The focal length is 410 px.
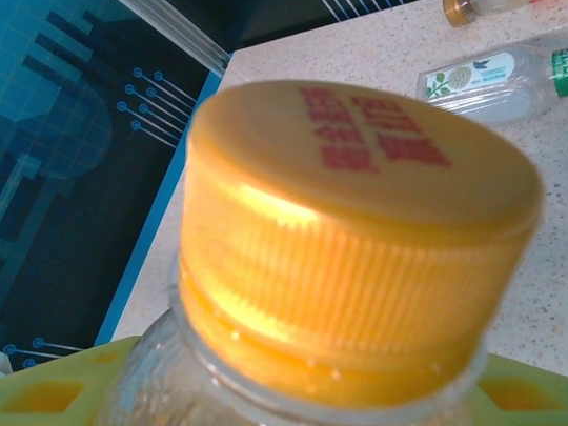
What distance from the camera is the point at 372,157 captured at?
0.187ft

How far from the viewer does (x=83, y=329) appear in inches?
29.59

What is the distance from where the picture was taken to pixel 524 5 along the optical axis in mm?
426

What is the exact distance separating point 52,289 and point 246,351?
77.4cm

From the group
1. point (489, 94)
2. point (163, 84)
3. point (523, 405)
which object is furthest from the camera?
point (163, 84)

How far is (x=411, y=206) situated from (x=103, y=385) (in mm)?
57

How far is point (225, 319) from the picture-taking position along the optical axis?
5.6 cm

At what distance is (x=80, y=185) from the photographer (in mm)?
720

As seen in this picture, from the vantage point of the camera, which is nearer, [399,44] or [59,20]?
[399,44]

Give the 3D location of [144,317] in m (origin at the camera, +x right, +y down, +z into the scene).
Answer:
(-0.229, 0.171, 0.672)

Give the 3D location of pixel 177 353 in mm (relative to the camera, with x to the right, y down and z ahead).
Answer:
(-16, 22, 63)

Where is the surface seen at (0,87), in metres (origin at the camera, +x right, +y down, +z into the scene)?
(-0.445, -0.196, 0.620)

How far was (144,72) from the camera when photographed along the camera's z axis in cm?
77.9

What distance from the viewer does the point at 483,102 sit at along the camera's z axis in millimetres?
371

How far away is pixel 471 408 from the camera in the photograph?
0.205ft

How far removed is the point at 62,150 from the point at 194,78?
30.7 cm

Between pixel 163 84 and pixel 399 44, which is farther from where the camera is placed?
pixel 163 84

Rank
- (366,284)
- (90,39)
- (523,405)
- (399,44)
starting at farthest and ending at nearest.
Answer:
1. (90,39)
2. (399,44)
3. (523,405)
4. (366,284)

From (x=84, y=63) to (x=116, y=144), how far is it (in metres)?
0.150

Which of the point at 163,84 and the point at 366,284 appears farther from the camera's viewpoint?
the point at 163,84

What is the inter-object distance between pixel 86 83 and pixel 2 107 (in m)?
0.141

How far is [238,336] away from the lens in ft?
0.182

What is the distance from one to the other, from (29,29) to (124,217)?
1.155 ft
